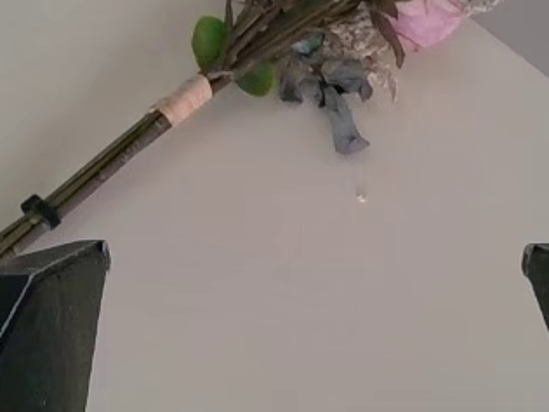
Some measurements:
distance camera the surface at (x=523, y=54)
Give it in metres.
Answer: Roughly 0.42 metres from the viewpoint.
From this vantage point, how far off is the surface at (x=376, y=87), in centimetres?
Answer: Depth: 37 centimetres.
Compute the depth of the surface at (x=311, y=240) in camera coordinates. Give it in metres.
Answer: It's roughly 0.32 metres from the lens.
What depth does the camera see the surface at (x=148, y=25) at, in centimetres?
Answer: 33 centimetres from the camera.
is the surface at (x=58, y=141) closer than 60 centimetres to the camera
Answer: yes
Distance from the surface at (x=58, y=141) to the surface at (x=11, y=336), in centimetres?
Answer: Around 24 centimetres.
